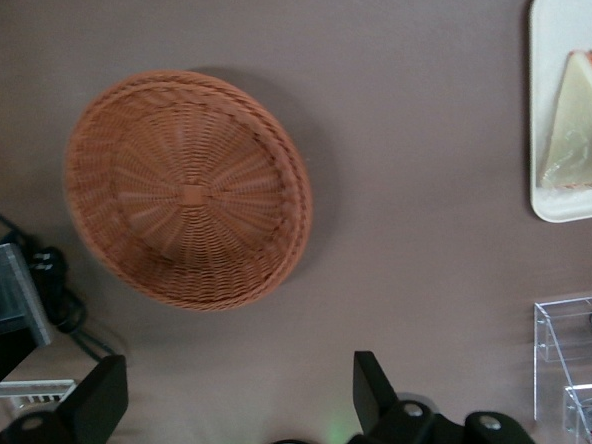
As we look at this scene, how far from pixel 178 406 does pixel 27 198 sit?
0.41 m

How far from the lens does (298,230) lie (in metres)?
0.44

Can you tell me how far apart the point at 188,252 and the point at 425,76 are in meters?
0.36

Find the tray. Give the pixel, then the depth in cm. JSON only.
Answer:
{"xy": [544, 100], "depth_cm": 41.6}

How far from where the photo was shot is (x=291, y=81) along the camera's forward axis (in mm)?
436

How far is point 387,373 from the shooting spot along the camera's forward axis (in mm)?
588

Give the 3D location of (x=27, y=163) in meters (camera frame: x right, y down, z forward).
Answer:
(-0.352, -0.077, 0.506)

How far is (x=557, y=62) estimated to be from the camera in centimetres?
40.2

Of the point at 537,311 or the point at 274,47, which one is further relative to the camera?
the point at 537,311

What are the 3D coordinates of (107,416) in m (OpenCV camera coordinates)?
(-0.062, 0.064, 0.126)

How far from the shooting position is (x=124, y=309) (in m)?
0.59

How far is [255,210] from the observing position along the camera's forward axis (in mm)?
488

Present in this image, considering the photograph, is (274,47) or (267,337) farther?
(267,337)

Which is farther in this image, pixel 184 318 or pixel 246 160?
pixel 184 318

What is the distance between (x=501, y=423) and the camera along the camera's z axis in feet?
0.31

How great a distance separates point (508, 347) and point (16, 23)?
74.8cm

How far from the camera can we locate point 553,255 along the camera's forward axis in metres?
0.49

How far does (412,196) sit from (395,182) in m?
0.03
